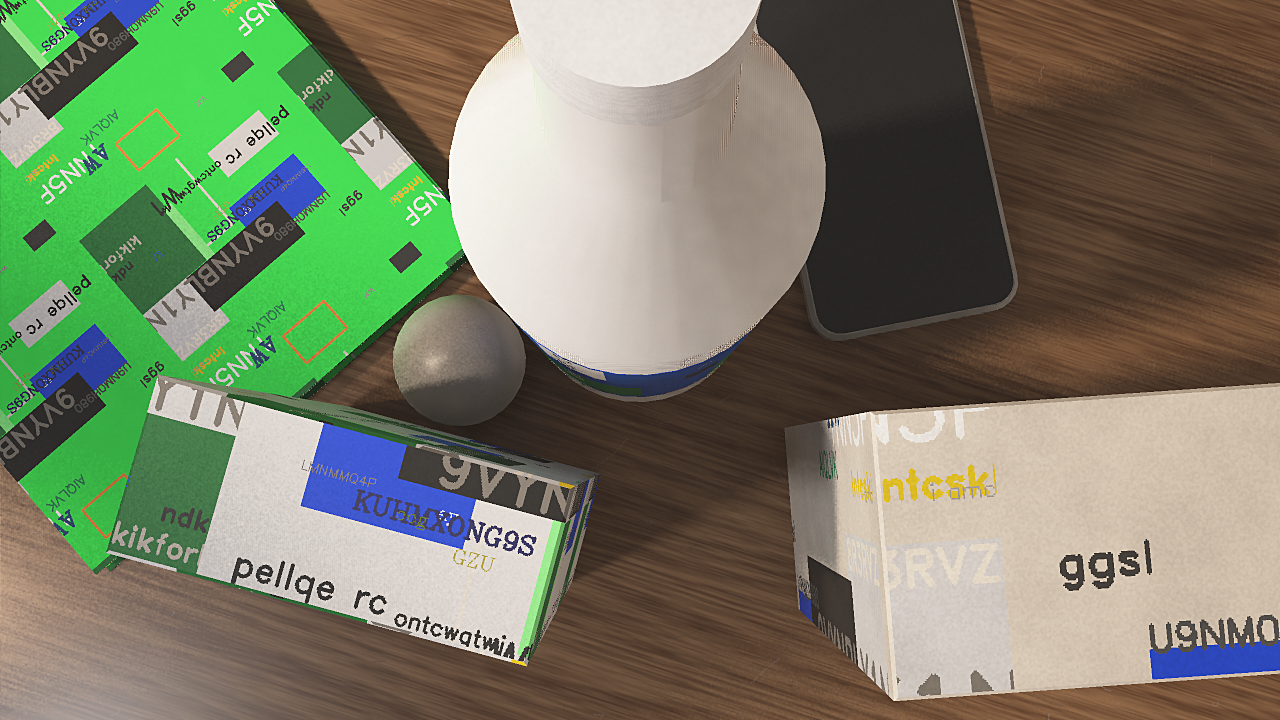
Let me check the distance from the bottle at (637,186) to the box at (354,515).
11cm
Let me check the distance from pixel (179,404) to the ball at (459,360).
14cm
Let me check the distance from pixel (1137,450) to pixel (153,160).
33cm
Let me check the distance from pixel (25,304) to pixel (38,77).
8cm
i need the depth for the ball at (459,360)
40cm
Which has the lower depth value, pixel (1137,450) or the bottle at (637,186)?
The bottle at (637,186)
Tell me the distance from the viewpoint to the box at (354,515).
27cm
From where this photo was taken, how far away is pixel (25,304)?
43cm
